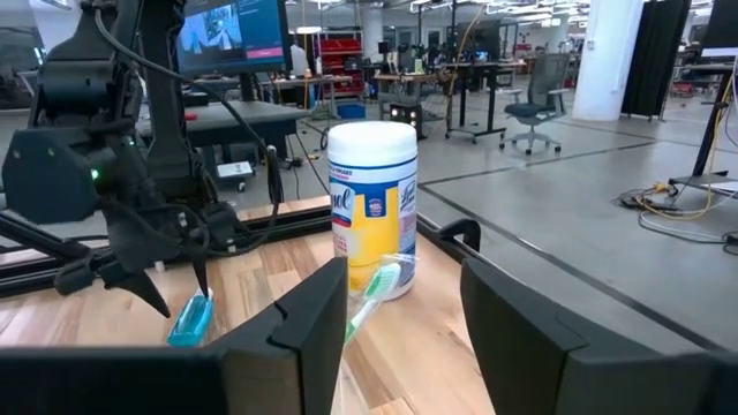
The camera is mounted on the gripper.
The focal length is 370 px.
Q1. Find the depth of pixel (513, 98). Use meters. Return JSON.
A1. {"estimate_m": 5.705}

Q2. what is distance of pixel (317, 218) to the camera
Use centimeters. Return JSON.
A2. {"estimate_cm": 69.3}

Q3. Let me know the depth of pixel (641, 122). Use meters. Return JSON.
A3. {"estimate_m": 5.500}

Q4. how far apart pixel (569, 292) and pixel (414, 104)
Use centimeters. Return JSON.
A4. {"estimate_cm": 361.7}

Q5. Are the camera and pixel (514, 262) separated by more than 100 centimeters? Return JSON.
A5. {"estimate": true}

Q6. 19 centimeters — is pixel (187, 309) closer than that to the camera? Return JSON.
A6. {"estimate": false}

